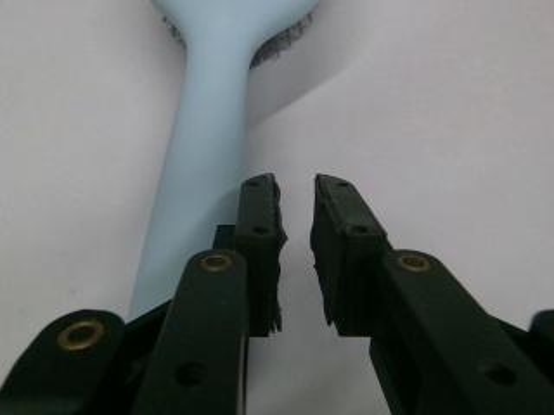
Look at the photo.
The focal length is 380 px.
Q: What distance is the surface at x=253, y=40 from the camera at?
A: 12.5 cm
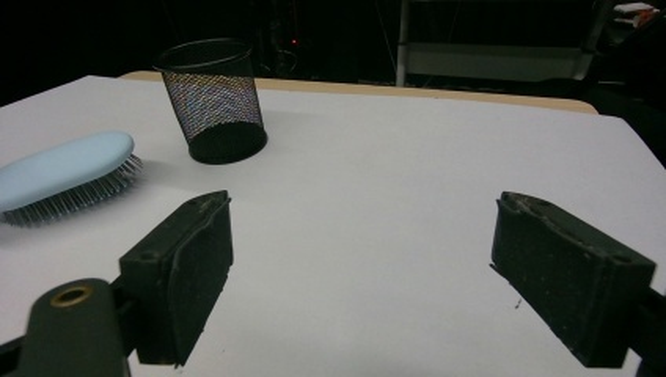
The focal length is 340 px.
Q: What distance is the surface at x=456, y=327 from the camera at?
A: 18.8 cm
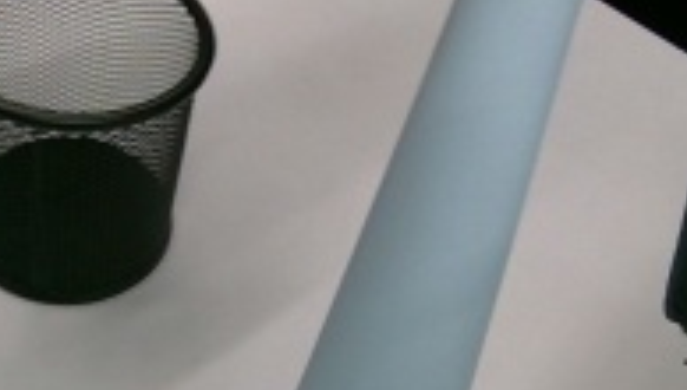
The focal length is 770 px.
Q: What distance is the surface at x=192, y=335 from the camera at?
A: 28.4 cm
